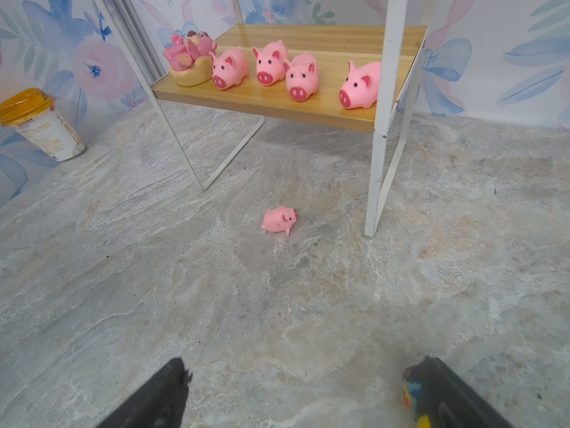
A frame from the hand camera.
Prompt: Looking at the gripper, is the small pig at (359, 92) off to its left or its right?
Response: right

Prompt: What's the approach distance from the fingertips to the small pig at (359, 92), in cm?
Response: 17.9 centimetres

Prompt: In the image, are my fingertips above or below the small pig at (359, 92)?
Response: below

